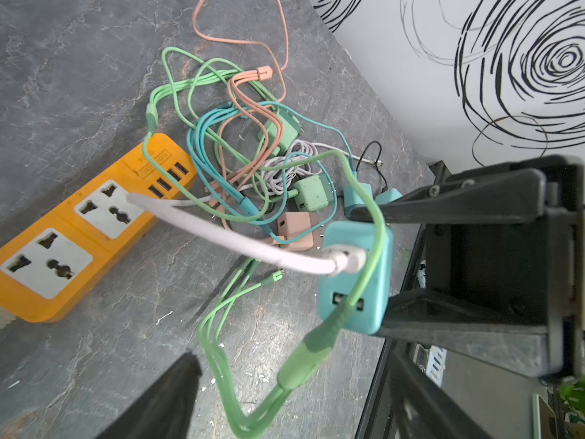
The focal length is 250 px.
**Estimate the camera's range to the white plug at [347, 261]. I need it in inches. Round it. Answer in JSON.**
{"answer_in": 4}

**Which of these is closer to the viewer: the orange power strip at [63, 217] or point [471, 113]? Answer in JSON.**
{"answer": "orange power strip at [63, 217]"}

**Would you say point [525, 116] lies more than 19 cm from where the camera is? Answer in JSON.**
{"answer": true}

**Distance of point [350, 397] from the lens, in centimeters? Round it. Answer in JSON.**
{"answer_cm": 29}

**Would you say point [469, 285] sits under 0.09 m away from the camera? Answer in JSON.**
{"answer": false}

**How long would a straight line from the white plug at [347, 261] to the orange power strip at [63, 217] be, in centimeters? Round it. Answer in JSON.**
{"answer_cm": 20}

